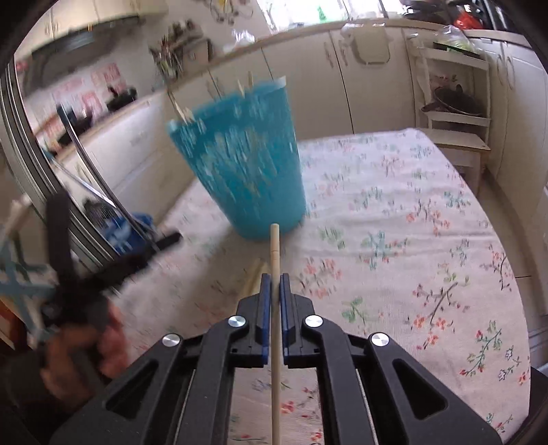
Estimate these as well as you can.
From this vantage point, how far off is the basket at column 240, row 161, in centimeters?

About 17.3 cm.

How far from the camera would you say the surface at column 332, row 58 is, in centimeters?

About 75.8 cm.

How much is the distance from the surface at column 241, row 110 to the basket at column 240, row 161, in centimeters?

About 4.5 cm.

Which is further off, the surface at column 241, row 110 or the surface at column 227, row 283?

The surface at column 227, row 283.

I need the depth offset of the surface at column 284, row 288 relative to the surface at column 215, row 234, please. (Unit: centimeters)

About -18.0 cm.

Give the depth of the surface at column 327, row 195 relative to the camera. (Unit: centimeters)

About 27.0 cm.

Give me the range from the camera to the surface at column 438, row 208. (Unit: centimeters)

About 18.9 cm.

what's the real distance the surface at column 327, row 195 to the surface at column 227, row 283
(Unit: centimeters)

About 16.6 cm.

